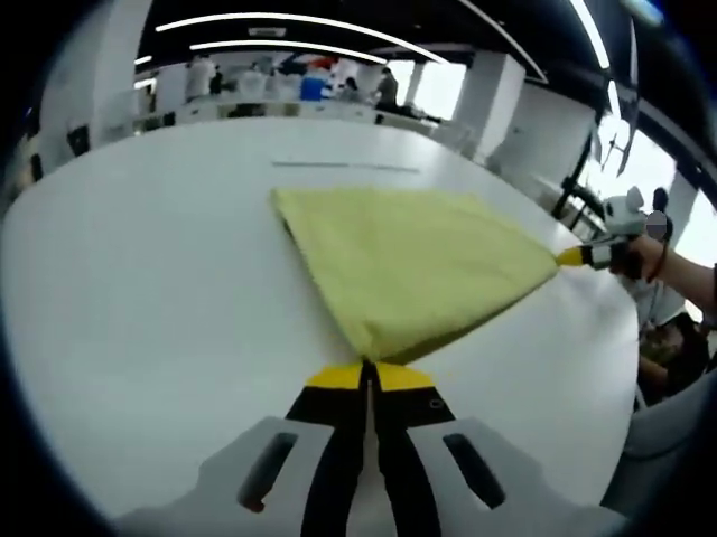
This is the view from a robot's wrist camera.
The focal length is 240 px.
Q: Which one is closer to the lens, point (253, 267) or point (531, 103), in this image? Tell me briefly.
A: Pretty sure it's point (253, 267).
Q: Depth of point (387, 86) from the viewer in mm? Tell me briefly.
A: 3752 mm from the camera.
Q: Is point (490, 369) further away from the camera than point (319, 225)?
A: no
